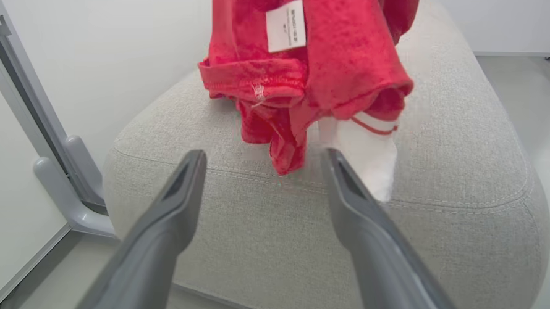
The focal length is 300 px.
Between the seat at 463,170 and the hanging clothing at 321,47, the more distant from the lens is the seat.
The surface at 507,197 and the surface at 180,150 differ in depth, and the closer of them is the surface at 507,197.
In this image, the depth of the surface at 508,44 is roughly 1218 millimeters.
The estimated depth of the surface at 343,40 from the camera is 149 millimeters.
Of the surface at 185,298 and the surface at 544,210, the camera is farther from the surface at 185,298.
